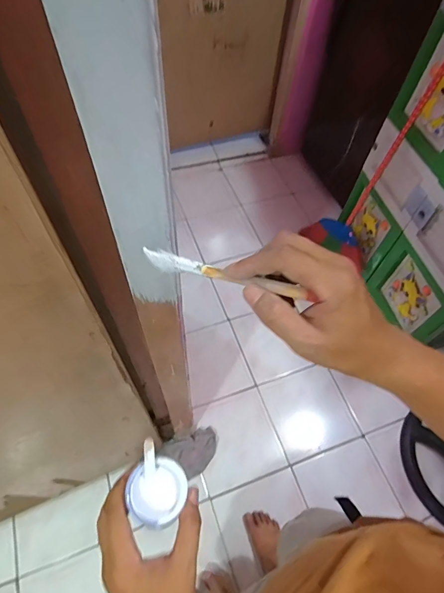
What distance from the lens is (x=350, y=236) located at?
1.57 metres

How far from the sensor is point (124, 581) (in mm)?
307

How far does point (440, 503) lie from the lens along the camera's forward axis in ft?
4.04

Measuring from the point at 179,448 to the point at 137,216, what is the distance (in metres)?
1.07

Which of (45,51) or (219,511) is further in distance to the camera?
(219,511)

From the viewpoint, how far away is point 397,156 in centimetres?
126.5

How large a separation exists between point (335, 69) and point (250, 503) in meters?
1.75

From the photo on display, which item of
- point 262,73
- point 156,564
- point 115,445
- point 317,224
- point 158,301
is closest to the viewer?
point 156,564

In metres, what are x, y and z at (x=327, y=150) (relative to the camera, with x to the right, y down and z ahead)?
(0.519, -0.717, 1.819)

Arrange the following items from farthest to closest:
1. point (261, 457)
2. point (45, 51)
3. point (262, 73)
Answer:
point (262, 73)
point (261, 457)
point (45, 51)

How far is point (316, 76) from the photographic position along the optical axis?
1.68 metres

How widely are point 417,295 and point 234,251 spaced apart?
85.1cm

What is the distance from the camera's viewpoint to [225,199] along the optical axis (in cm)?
193.0

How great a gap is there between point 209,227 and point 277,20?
96.6 centimetres

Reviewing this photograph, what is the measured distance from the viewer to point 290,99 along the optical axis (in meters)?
1.83

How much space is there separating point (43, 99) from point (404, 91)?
1305 millimetres

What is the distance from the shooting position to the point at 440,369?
0.969 ft

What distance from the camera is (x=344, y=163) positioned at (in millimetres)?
1769

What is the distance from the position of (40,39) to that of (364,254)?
1613 mm

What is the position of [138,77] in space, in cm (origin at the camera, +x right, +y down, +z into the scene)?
(-5.9, -15.2, 25.7)

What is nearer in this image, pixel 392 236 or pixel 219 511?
pixel 219 511

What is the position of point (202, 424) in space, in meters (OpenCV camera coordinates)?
(-0.069, 0.460, 1.330)
